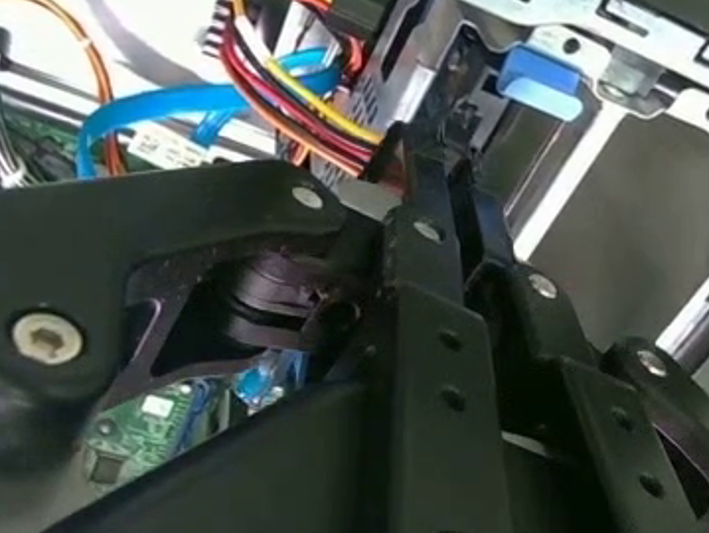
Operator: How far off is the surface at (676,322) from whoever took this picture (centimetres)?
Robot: 18 centimetres
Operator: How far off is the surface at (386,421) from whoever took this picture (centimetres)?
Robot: 8 centimetres
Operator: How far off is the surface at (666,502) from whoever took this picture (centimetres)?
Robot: 8 centimetres
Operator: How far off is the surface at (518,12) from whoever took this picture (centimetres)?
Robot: 13 centimetres
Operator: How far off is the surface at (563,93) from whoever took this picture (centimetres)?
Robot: 15 centimetres
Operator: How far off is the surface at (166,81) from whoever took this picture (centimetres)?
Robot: 31 centimetres
